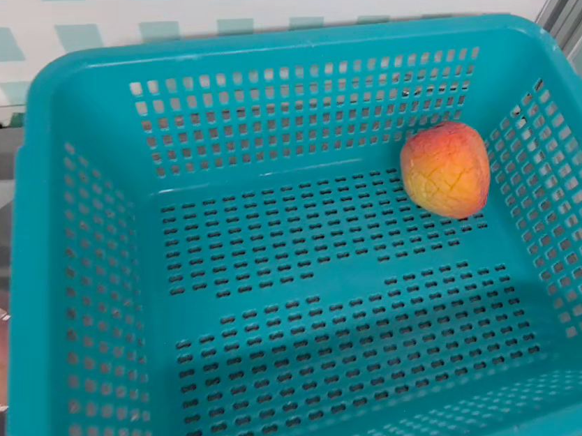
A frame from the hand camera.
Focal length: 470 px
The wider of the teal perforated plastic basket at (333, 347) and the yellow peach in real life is the teal perforated plastic basket.
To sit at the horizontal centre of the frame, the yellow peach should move left.
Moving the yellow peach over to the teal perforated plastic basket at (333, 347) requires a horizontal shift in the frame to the left.
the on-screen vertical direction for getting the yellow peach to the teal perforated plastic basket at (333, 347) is down
